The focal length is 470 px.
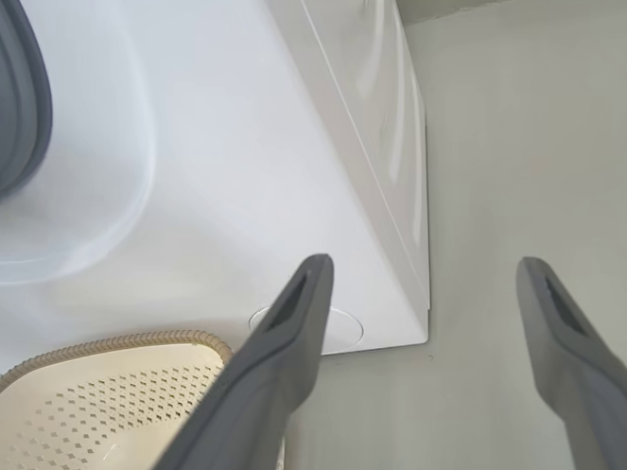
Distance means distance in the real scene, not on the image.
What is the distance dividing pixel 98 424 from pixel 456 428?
0.375m

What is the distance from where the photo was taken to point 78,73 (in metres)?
0.276

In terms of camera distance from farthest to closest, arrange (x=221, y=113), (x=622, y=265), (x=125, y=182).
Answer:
(x=622, y=265) → (x=125, y=182) → (x=221, y=113)

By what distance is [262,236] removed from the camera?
0.336 metres

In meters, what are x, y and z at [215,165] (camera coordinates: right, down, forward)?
(-0.056, -0.041, 0.288)

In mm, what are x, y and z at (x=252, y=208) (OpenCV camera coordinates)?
(-38, -17, 314)

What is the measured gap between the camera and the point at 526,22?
0.722m

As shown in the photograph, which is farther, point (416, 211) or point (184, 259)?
point (416, 211)

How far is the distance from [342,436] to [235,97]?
338mm

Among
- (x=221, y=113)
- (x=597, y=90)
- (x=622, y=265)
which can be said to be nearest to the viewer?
(x=221, y=113)

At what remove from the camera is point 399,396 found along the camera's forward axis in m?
0.449

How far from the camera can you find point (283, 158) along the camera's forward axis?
27.4 cm

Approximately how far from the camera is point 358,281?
367 millimetres

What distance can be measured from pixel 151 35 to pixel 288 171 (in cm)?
9.9

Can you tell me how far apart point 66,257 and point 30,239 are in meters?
0.031

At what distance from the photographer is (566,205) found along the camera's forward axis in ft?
1.578

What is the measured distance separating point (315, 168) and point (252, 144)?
0.037 m

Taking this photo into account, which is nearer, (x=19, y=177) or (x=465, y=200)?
(x=19, y=177)

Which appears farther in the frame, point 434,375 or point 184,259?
point 434,375

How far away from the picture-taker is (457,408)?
416 mm

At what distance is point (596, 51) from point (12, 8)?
680 mm

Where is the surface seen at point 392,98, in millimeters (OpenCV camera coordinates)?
(74, -129, 431)

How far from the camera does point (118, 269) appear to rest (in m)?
0.395
